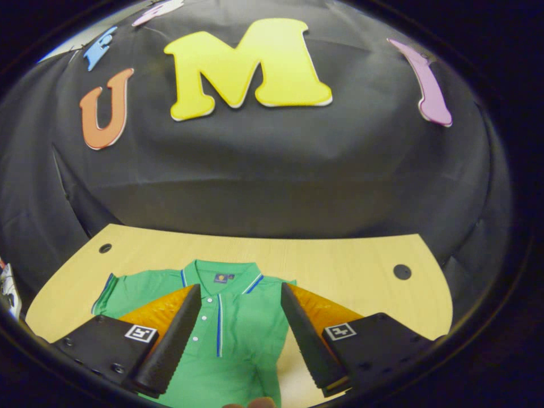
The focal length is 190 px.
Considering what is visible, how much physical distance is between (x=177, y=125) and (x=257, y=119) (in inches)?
7.37

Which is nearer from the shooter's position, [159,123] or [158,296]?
[158,296]

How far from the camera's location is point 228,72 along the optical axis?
0.278 meters

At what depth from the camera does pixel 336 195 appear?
1.311 ft

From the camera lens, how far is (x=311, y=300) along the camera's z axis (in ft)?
0.362

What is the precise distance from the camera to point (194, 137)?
0.357 metres

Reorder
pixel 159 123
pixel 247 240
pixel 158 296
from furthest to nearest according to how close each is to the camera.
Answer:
pixel 247 240
pixel 159 123
pixel 158 296

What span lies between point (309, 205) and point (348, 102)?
0.910 ft

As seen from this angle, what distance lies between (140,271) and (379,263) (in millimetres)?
596

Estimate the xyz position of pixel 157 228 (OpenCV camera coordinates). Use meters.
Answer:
(-0.369, 0.090, 0.505)

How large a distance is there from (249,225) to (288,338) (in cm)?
32.4

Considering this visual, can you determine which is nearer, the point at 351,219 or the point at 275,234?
the point at 351,219

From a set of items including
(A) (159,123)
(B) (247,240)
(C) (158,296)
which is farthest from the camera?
(B) (247,240)

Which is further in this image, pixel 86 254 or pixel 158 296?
pixel 86 254

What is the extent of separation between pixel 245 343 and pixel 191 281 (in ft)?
0.630

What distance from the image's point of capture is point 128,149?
1.201ft

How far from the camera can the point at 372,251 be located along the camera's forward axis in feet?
1.346

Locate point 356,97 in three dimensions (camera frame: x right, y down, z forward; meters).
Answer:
(0.187, -0.243, 0.281)

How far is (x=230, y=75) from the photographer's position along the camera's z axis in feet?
0.926

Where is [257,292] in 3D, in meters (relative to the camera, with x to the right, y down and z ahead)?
(-0.021, 0.195, 0.318)

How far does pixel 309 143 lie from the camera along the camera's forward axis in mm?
346

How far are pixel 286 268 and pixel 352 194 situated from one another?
0.240 meters

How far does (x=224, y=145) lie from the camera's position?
1.190 feet
